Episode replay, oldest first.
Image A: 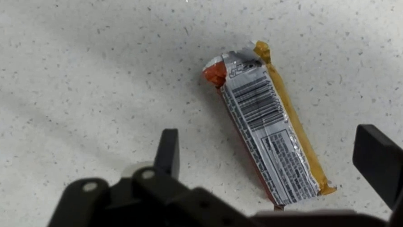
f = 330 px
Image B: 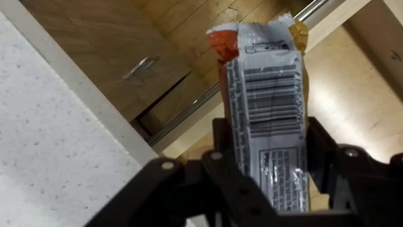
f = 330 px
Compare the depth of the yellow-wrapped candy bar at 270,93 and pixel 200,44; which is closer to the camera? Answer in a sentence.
Between the yellow-wrapped candy bar at 270,93 and pixel 200,44, the one that comes first in depth is the yellow-wrapped candy bar at 270,93.
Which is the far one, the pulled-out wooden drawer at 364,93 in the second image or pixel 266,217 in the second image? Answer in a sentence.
Of the pulled-out wooden drawer at 364,93 in the second image and pixel 266,217 in the second image, the more distant from the viewpoint is the pulled-out wooden drawer at 364,93 in the second image.
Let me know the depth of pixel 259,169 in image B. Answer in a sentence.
The depth of pixel 259,169 in image B is 0.160 metres.
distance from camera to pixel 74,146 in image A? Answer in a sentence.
The distance from the camera to pixel 74,146 in image A comes out to 0.281 metres.
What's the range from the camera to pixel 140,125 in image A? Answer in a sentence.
Pixel 140,125 in image A sits 0.263 metres from the camera.
